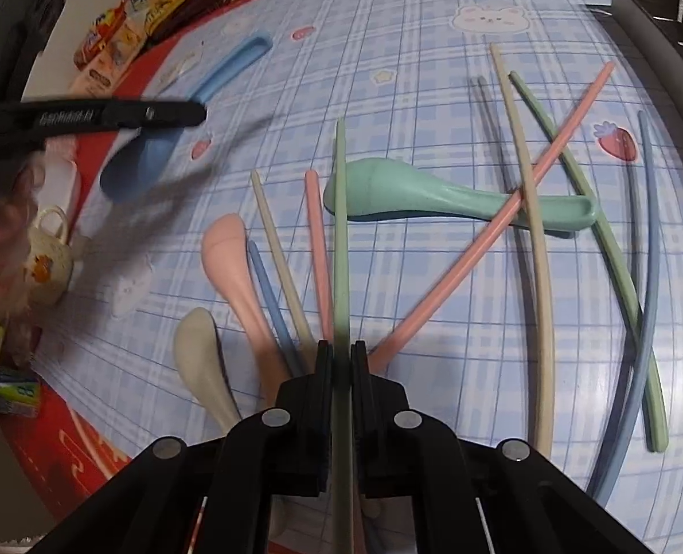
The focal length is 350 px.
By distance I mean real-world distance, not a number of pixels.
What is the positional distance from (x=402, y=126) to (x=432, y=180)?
0.186ft

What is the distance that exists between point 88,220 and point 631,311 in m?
0.507

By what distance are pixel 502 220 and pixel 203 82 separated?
19.1cm

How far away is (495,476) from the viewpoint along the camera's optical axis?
65 mm

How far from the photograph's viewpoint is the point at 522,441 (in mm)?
69

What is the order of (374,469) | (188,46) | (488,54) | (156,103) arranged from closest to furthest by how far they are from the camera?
(374,469)
(156,103)
(488,54)
(188,46)

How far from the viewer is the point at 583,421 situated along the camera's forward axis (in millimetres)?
112

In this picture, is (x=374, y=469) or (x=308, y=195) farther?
(x=308, y=195)

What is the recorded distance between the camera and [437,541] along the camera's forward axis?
0.045 metres

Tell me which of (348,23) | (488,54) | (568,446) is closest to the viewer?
(568,446)

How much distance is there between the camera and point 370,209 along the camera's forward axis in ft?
0.583

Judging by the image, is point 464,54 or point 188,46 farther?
point 188,46

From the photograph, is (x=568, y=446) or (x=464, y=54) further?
(x=464, y=54)

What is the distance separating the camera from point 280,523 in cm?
14.7

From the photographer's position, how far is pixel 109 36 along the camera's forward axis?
501 mm

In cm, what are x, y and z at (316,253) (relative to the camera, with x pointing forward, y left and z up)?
(19.1, 1.4, 1.3)

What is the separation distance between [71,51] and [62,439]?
831 mm

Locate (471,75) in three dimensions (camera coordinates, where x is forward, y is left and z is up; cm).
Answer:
(19.3, -8.6, 13.1)

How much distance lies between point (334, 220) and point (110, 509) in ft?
0.534

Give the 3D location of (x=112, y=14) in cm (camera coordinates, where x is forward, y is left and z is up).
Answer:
(48.5, 50.4, 56.8)

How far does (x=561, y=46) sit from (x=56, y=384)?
55.6 centimetres

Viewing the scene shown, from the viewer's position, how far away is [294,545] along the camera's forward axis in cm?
14.0

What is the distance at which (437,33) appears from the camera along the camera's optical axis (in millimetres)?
221
